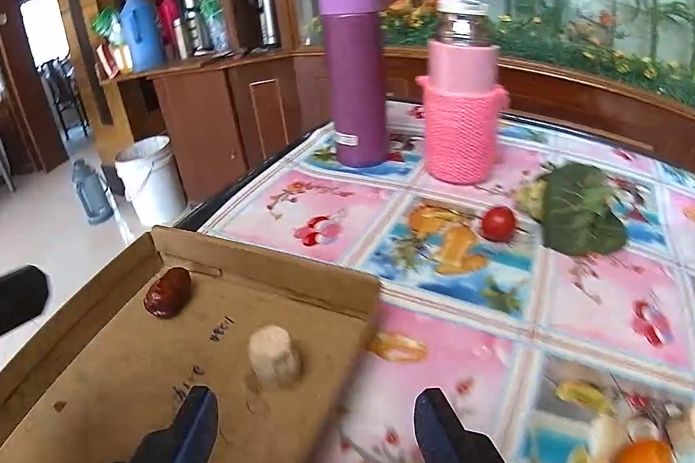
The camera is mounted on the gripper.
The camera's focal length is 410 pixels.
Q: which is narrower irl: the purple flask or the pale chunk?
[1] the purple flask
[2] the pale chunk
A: [2]
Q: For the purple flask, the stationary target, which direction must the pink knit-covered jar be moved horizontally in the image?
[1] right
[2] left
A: [2]
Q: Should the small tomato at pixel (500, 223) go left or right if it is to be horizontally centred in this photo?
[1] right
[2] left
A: [2]
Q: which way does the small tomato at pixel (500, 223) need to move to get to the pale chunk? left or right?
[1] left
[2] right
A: [1]
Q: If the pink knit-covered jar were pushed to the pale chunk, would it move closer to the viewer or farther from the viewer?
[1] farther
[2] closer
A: [2]
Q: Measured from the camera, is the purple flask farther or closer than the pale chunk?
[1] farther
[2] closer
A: [1]
